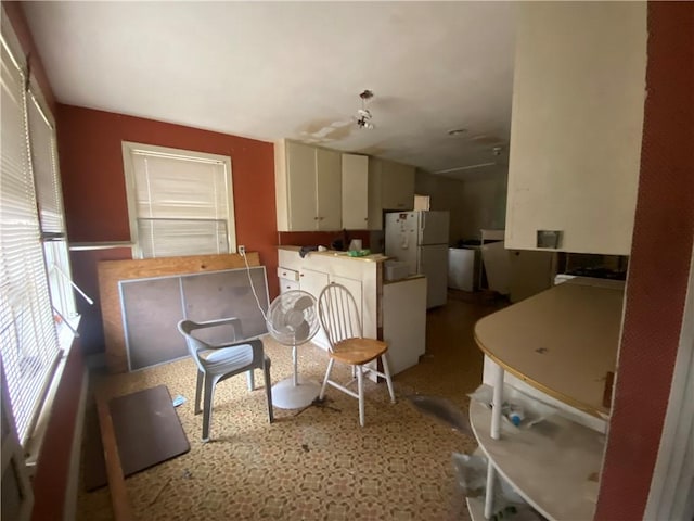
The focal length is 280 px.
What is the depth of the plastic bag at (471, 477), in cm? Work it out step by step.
Edges: (469, 454), (469, 496)
Real span ~ 21.7 cm
Span in pixels = 496 - 454 = 42 px
Distance from the camera = focal length * real span / span in pixels = 280 * 21.7 / 42 = 144.7 cm
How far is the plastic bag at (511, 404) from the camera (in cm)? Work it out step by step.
Edges: (475, 389), (544, 420)
Real span ~ 34.2 cm
Span in pixels = sqrt((544 - 475)**2 + (420 - 389)**2) = 76 px
Distance from the camera = focal length * real span / span in pixels = 280 * 34.2 / 76 = 126.0 cm
